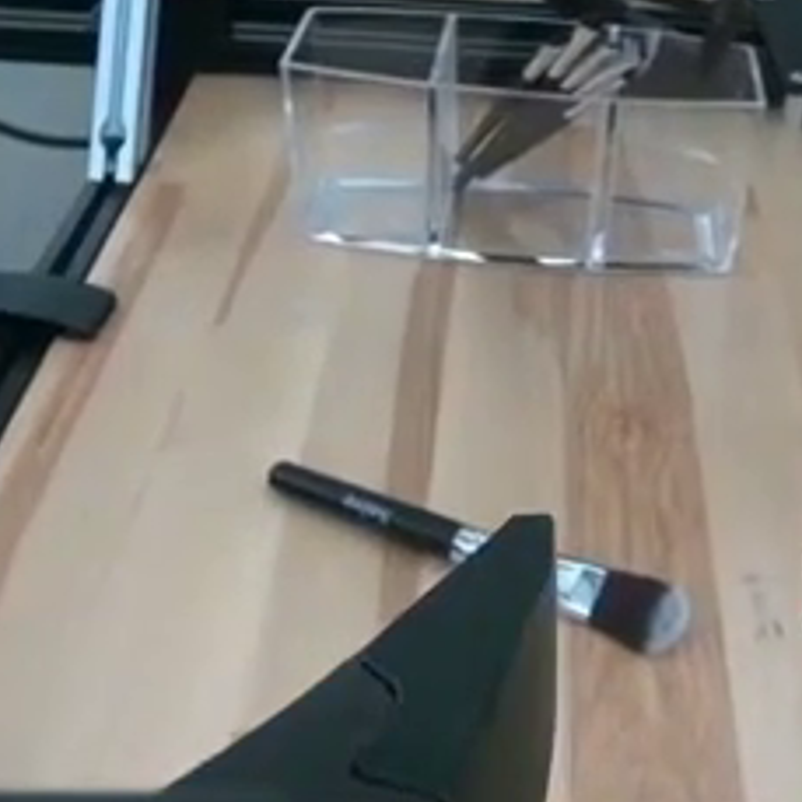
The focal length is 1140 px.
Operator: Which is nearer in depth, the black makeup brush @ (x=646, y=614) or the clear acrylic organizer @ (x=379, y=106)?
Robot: black makeup brush
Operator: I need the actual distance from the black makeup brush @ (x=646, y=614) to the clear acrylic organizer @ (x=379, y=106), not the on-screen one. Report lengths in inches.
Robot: 8.9
